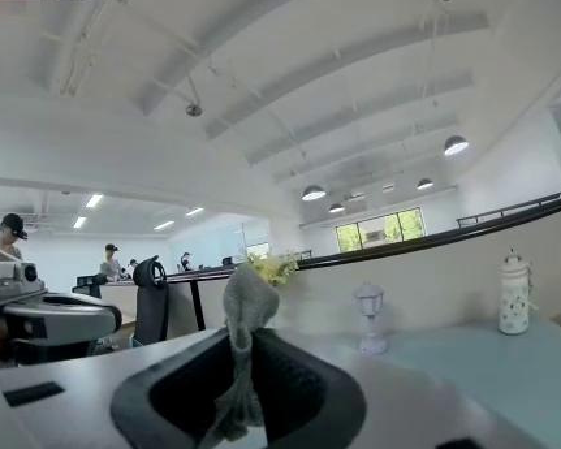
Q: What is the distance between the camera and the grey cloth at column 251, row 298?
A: ~10.0 cm
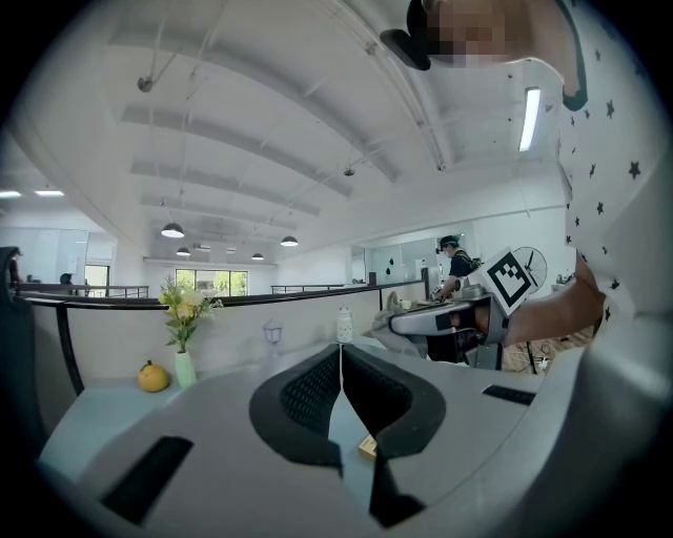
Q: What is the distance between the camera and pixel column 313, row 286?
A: ~519.2 cm
